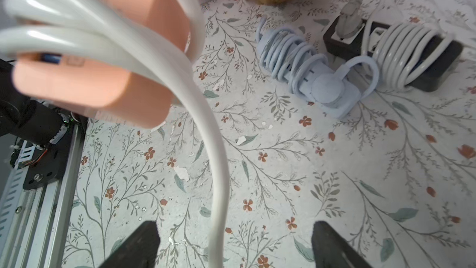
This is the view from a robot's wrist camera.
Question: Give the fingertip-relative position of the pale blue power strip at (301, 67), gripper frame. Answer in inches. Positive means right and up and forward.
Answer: (3.4, 1.0, 8.3)

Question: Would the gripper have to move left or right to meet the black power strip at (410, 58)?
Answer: right

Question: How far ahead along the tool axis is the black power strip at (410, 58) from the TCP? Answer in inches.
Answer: 7.3

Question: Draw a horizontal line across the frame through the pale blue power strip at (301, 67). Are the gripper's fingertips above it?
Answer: no

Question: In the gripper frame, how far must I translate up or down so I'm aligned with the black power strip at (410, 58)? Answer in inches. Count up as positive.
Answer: 1.6

